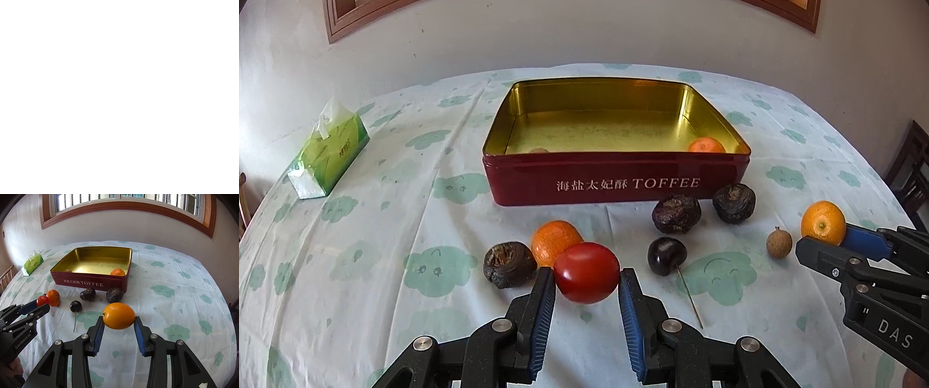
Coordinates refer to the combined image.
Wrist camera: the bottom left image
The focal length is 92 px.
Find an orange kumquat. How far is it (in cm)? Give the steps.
Position in the image: (119, 318)
Endpoints: (102, 316), (135, 316)
Apparent size = 135 - 102 = 33 px
Real size ≈ 4.0 cm
Distance = focal length · real size / apparent size = 92 · 4.0 / 33 = 11.2 cm
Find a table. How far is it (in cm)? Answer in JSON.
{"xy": [186, 289], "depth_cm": 23.9}
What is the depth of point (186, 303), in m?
0.205
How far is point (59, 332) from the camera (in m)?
0.153
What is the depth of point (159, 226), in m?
0.442
